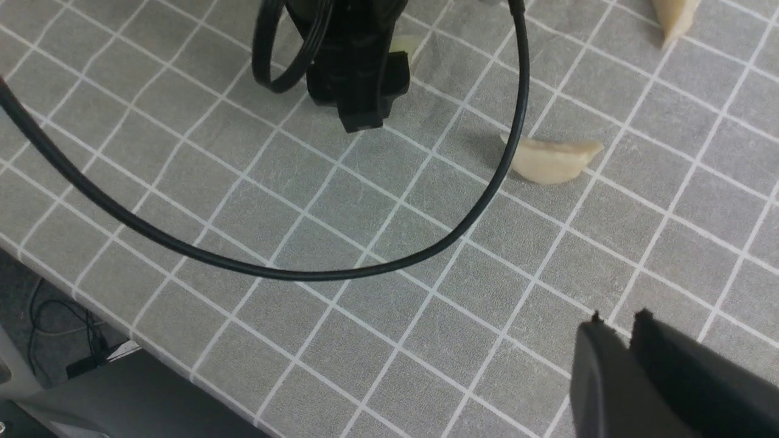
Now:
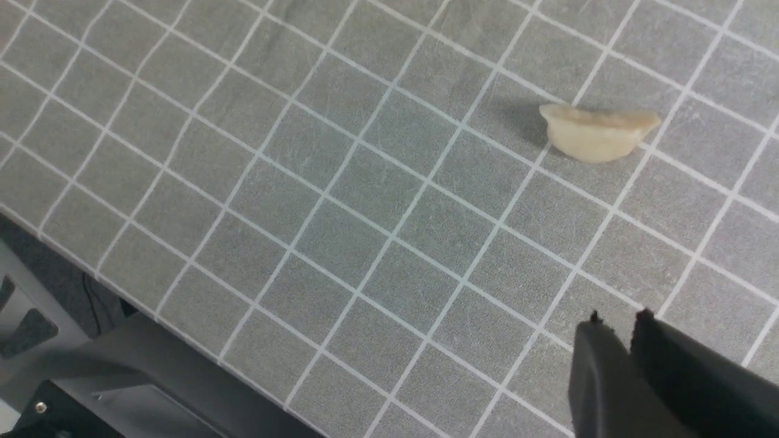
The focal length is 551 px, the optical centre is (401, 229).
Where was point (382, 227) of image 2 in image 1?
[357, 242]
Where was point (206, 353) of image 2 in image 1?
[178, 367]
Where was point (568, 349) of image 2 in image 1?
[530, 353]
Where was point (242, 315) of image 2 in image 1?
[218, 327]
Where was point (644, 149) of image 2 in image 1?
[591, 175]
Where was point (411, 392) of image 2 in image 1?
[382, 399]
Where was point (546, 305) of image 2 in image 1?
[509, 313]
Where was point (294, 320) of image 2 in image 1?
[270, 330]
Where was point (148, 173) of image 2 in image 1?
[135, 193]
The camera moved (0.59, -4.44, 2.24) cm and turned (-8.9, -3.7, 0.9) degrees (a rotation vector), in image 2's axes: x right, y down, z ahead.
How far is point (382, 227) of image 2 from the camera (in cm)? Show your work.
Match in image 1: (357, 242)
Lens distortion: small
With the camera's turn undone = (357, 242) rotated by (8.9, 3.7, -0.9) degrees = (392, 156)
Parallax in y = 156 - 227 = -71 px
Pixels from centre = 156 - 229 = -73 px
Depth = (focal length · move down - pixels from centre · move ahead) / parallax = (551 · (-4.44) - (-73) · 2.24) / (-71) = (-2446.44 - (-163.52)) / (-71) = -2282.92 / (-71) = 32.2 cm
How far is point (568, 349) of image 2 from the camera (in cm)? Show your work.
Match in image 1: (530, 353)
Lens distortion: small
With the camera's turn undone = (530, 353) rotated by (8.9, 3.7, -0.9) degrees = (566, 264)
Parallax in y = 264 - 349 = -85 px
Pixels from centre = 264 - 229 = 35 px
Depth = (focal length · move down - pixels from centre · move ahead) / parallax = (551 · (-4.44) - 35 · 2.24) / (-85) = (-2446.44 - 78.4) / (-85) = -2524.84 / (-85) = 29.7 cm
